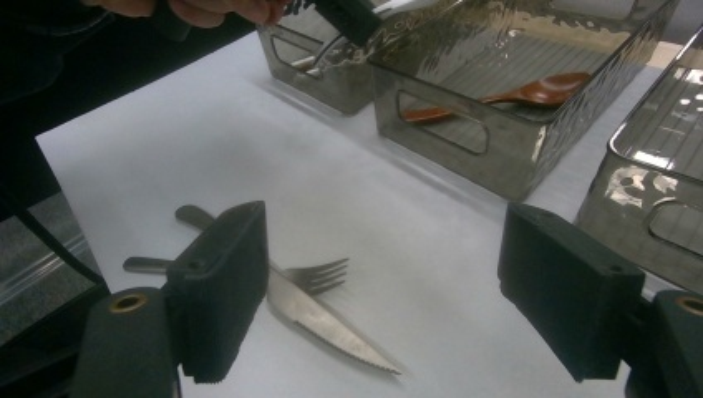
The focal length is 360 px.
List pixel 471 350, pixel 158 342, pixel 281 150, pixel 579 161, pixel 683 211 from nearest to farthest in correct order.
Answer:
pixel 158 342 → pixel 471 350 → pixel 683 211 → pixel 579 161 → pixel 281 150

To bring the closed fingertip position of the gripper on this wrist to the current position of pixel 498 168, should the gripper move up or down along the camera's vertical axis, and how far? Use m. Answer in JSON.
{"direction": "up", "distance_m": 0.029}

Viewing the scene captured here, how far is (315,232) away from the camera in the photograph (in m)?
0.282

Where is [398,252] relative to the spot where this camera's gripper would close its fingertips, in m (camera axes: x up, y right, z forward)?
(-0.032, 0.025, 0.147)

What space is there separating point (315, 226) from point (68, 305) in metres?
0.334

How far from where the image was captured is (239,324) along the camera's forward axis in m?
0.080

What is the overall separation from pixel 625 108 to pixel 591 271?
33.9 centimetres

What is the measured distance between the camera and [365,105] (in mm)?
381

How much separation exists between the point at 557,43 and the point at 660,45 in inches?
3.83

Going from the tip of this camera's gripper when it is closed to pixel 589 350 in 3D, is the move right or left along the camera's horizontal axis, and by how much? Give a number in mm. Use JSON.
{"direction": "right", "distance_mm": 37}

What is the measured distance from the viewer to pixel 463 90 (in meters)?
0.374

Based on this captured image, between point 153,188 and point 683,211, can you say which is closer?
point 683,211

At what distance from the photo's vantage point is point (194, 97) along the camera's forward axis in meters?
0.446

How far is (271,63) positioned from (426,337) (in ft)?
1.160

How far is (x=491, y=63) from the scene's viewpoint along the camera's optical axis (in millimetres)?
398

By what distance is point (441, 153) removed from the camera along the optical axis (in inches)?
11.68

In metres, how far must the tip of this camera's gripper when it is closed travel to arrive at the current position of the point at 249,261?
0.043

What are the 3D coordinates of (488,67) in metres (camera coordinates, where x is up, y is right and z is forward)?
(0.146, 0.151, 0.396)

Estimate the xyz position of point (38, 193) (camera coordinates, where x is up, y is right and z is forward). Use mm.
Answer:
(16, -833, 955)

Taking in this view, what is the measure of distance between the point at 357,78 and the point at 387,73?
0.075m

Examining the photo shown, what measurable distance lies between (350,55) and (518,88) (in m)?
0.173

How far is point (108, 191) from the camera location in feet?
1.155

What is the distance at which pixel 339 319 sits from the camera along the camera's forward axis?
0.760 ft

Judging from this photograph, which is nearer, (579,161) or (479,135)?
(579,161)

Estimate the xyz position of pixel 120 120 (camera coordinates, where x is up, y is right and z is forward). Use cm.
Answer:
(9.6, -28.1, 43.6)

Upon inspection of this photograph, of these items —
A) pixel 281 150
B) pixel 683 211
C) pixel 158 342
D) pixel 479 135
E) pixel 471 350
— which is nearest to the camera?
pixel 158 342

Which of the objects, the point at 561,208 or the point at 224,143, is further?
the point at 224,143
